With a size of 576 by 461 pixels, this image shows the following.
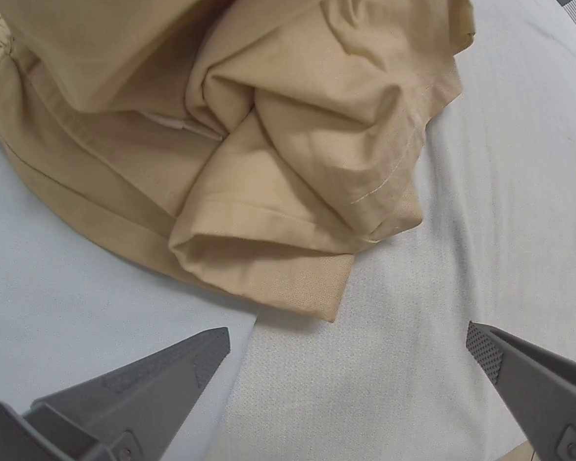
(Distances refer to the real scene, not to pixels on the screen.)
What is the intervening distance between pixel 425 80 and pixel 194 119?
157 millimetres

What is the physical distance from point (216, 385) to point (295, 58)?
0.472 ft

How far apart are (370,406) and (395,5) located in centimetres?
25.9

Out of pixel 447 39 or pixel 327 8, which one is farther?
pixel 447 39

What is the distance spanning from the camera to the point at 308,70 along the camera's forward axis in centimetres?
8.6

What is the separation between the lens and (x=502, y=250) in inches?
7.00

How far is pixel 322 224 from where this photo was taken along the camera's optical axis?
120 millimetres

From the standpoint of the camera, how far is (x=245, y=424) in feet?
0.417

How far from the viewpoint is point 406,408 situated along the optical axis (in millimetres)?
148

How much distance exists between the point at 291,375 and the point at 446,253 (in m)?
0.133

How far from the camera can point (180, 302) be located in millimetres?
114

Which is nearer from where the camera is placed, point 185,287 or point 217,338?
point 217,338

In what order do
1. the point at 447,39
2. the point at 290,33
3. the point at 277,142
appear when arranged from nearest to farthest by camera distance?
the point at 290,33, the point at 277,142, the point at 447,39

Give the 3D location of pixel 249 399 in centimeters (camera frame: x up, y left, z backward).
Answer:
(-9.3, 2.4, -12.9)

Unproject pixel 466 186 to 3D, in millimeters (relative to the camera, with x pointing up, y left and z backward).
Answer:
(34, -144, -171)

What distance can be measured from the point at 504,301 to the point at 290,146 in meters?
0.229

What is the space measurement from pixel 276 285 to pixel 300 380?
0.062m

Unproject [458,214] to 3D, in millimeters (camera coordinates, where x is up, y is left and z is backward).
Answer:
(10, -129, -166)

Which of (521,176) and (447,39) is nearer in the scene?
(447,39)

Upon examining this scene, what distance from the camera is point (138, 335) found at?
10.3cm

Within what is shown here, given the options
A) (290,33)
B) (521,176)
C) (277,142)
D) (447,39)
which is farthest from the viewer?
(521,176)

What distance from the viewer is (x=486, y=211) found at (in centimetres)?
17.6

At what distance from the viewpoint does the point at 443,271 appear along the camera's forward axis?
0.160 m
